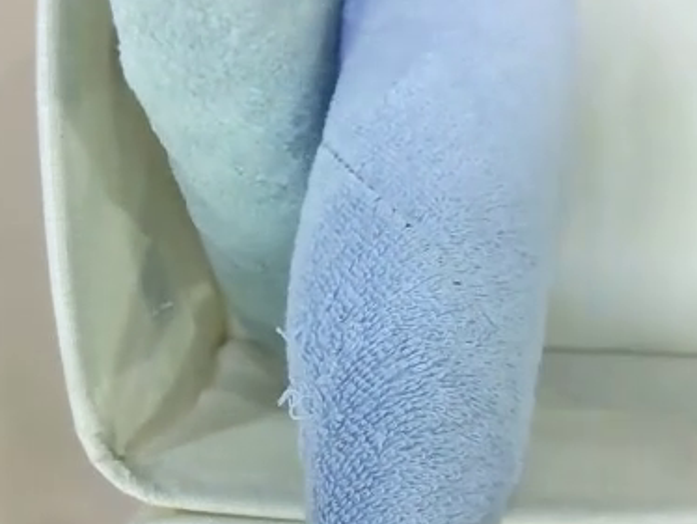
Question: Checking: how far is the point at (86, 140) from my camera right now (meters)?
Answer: 0.202 m.

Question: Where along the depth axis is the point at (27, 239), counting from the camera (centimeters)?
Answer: 34.1 cm.

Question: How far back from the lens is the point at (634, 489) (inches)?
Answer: 8.2 in.

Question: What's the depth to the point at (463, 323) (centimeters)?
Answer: 10.3 cm.

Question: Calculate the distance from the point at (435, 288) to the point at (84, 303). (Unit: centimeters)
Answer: 14.0 cm.

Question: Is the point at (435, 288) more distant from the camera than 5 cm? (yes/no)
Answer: Yes.

